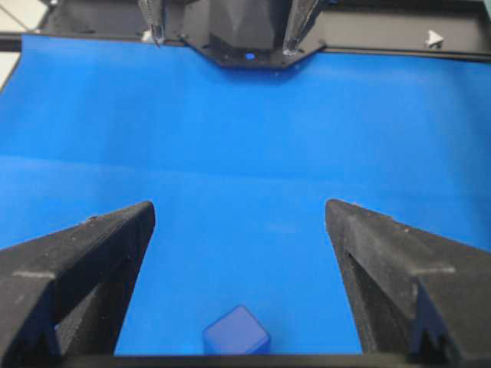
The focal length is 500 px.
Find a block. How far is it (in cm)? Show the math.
Pixel: (235, 331)
Edge pixels: (204, 330), (265, 330)
Size in the image = 265 − 204 = 61 px
True size ≈ 4.4 cm
Depth = focal length × true size / size in the image = 500 × 4.4 / 61 = 36.1 cm
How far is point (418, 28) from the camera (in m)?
0.742
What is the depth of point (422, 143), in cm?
57.9
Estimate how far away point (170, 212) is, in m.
0.498
